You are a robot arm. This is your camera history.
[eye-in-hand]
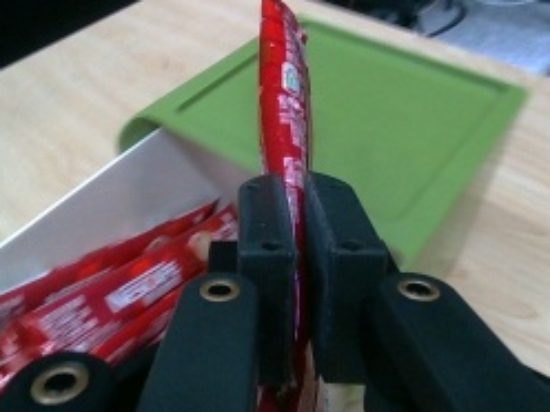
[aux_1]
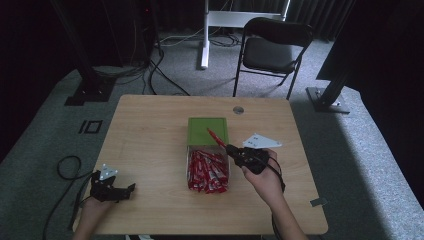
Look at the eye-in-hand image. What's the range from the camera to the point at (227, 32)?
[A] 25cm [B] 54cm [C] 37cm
[B]

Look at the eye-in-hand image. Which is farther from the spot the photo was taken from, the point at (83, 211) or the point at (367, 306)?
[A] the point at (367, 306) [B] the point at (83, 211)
[B]

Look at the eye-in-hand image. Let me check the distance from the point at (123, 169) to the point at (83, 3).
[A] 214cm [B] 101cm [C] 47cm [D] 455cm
[B]

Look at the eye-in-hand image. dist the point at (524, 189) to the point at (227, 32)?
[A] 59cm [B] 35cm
[B]

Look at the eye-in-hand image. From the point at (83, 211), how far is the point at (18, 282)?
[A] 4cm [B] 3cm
[A]

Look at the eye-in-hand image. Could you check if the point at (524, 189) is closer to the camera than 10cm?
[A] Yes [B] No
[B]

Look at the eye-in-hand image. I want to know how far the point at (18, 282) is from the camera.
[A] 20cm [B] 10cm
[A]

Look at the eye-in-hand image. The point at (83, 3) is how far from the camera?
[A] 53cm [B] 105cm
[B]

